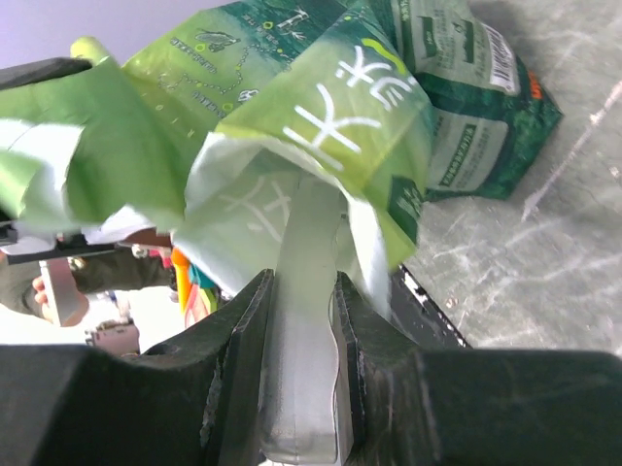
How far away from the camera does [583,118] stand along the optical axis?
0.651 feet

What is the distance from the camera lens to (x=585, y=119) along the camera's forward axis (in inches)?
7.78

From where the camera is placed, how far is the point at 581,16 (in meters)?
0.193

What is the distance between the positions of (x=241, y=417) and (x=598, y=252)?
20.6 centimetres

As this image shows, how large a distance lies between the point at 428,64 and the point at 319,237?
4.42 inches

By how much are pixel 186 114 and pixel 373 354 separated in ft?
0.558

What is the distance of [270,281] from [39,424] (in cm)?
10.2

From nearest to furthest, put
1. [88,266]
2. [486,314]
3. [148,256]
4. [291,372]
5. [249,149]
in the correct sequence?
[291,372], [249,149], [486,314], [88,266], [148,256]

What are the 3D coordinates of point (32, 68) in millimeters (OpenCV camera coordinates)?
(-105, -59, 138)

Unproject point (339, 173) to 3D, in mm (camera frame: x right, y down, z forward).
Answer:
(8, -22, 144)

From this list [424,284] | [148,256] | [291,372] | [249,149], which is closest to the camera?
[291,372]

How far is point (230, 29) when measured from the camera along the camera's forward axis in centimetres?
21.4

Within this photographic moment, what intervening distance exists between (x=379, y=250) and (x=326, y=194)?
0.168ft

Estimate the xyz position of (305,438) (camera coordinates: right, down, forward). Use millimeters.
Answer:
(-4, 56, 103)

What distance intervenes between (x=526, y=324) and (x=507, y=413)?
9.75 inches

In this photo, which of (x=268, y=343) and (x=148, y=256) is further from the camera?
(x=148, y=256)

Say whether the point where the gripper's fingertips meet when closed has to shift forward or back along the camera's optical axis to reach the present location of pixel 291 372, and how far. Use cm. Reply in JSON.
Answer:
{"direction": "back", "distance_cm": 3.5}

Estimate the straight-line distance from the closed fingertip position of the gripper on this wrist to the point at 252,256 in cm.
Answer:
2.5

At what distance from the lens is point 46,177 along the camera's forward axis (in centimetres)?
10.3

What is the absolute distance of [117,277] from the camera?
53.51 inches

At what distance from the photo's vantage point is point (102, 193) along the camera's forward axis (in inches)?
4.68

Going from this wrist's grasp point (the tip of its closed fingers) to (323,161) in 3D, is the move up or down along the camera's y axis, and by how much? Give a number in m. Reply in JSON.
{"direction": "up", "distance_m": 0.045}

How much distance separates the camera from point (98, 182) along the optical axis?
119mm

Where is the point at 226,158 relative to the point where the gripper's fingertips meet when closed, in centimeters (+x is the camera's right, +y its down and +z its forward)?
(-3.2, -4.8, 0.5)

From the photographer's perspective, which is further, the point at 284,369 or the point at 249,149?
the point at 249,149

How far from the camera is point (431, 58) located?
0.194m

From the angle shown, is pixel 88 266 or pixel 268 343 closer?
pixel 268 343
